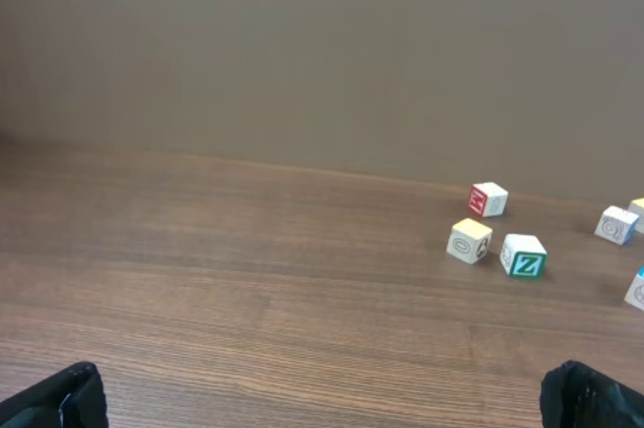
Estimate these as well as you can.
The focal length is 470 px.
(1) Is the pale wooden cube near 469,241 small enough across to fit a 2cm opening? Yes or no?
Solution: No.
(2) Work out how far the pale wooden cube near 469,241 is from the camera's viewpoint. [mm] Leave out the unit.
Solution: 451
